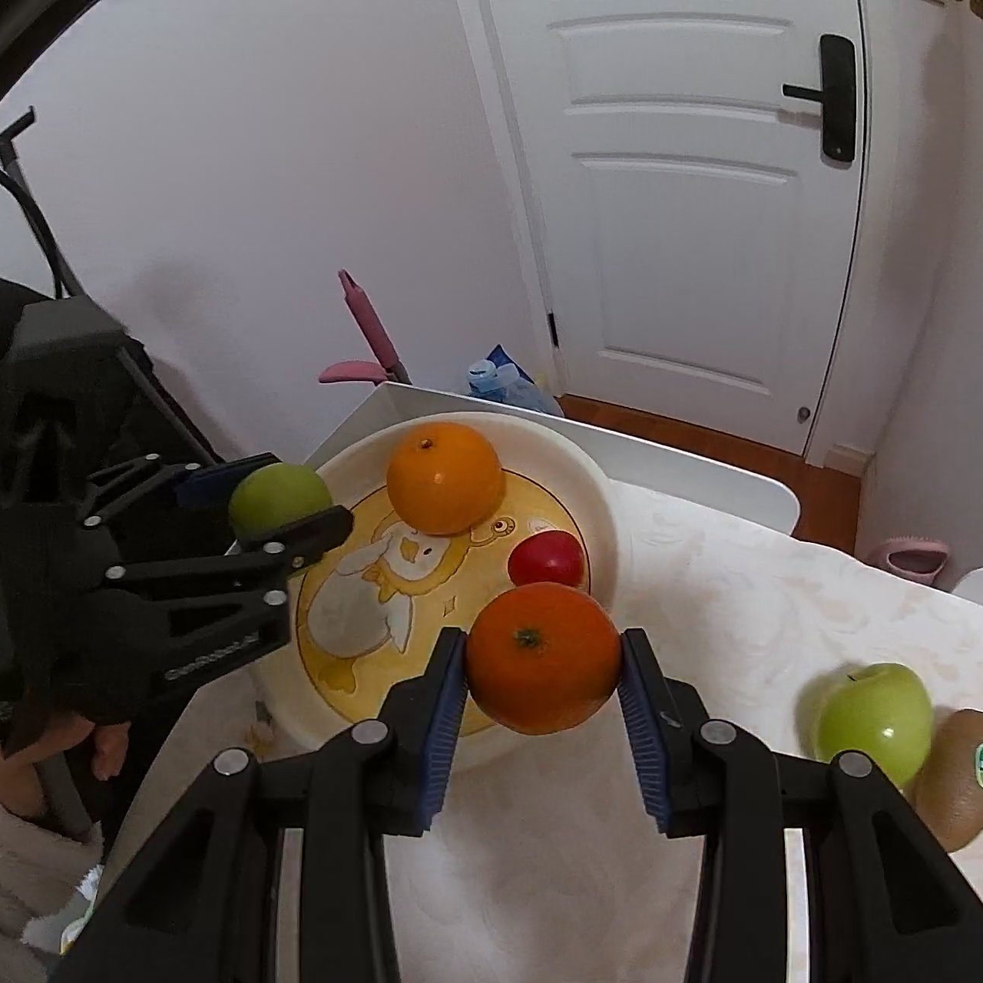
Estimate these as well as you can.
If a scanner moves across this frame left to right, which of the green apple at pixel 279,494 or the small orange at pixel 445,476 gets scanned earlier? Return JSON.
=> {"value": "the green apple"}
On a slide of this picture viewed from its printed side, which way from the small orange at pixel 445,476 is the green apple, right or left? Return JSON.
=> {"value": "left"}
